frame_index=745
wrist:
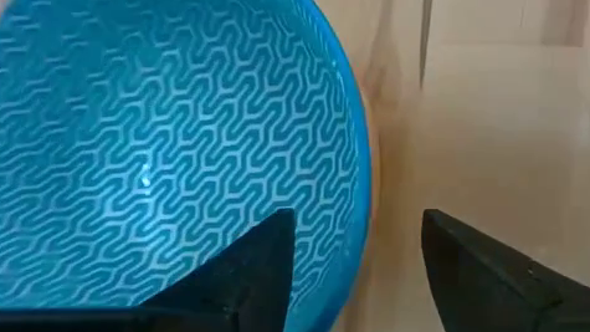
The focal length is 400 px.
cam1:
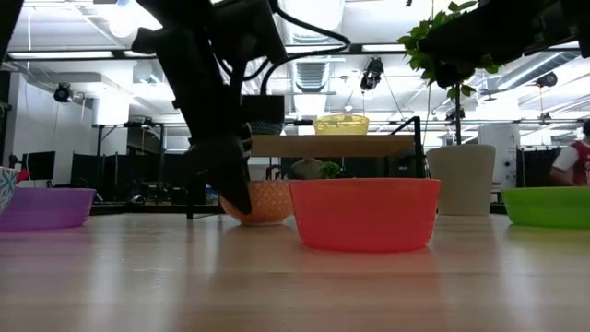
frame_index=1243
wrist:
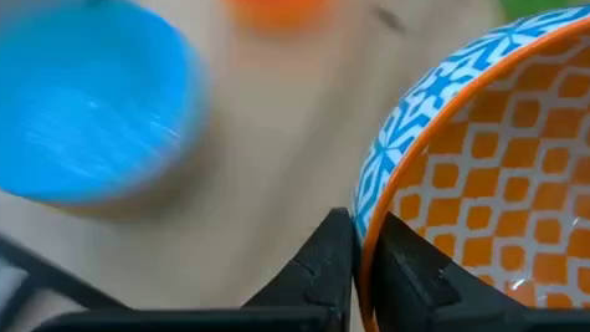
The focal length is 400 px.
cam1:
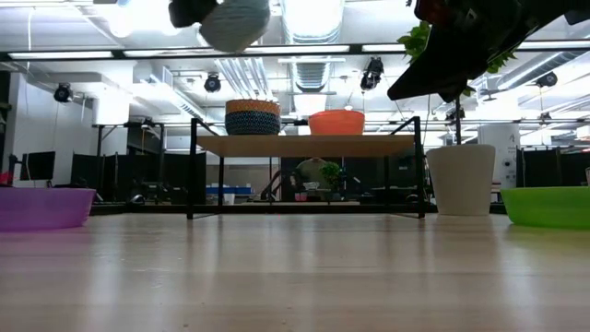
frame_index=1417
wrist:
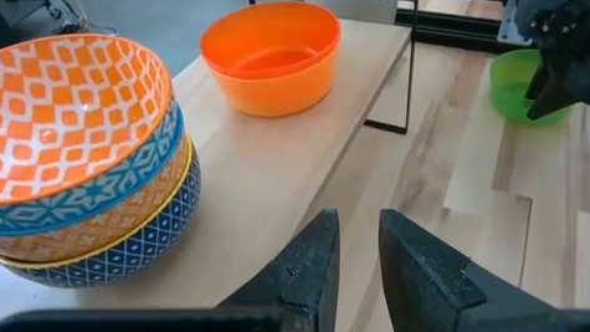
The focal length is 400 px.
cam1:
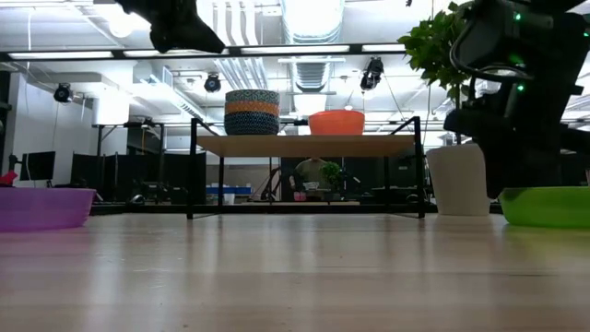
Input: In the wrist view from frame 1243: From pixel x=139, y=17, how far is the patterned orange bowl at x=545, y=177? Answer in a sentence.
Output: The 3D distance between pixel x=139, y=17 and the patterned orange bowl at x=545, y=177 comes to 22.1 cm.
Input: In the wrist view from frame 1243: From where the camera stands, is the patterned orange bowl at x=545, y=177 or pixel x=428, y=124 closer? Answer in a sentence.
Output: Between the patterned orange bowl at x=545, y=177 and pixel x=428, y=124, the one more in the foreground is pixel x=428, y=124.
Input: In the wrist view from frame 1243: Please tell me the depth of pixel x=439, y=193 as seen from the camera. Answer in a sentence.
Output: Seen from the camera, pixel x=439, y=193 lies at a depth of 12.9 cm.
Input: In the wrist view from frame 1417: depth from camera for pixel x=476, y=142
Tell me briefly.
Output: Measured from the camera, pixel x=476, y=142 is 48.6 cm away.
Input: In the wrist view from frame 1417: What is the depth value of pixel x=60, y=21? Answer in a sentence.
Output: Seen from the camera, pixel x=60, y=21 lies at a depth of 285.4 cm.
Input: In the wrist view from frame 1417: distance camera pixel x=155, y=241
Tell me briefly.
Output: The camera is separated from pixel x=155, y=241 by 21.6 cm.
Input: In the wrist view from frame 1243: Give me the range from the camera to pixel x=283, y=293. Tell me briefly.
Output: Pixel x=283, y=293 appears at a camera distance of 6.4 cm.
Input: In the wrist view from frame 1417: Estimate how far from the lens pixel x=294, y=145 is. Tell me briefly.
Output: The range from the camera to pixel x=294, y=145 is 31.4 cm.
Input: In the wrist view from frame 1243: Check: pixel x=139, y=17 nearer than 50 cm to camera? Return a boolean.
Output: true
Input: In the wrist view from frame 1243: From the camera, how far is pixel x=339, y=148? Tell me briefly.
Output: In camera coordinates, pixel x=339, y=148 has a depth of 44.4 cm.
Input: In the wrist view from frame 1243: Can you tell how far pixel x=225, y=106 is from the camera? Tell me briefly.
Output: Looking through the camera, pixel x=225, y=106 is about 30.3 cm away.
